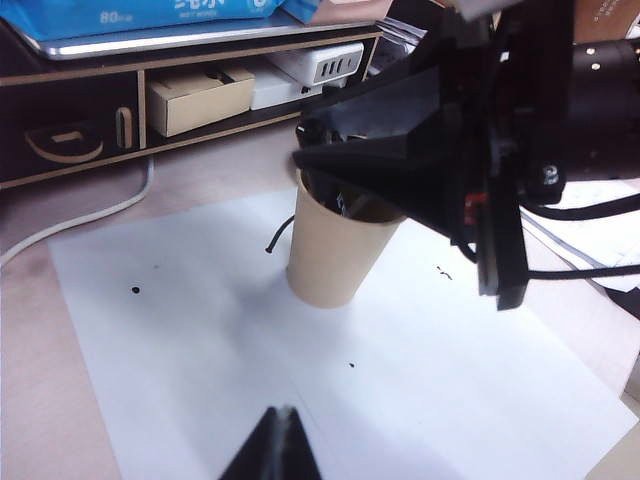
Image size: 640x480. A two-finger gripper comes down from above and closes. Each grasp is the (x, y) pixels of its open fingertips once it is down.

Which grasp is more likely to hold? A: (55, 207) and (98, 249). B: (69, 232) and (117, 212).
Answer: A

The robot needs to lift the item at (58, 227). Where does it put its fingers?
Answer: [[73, 214], [96, 237]]

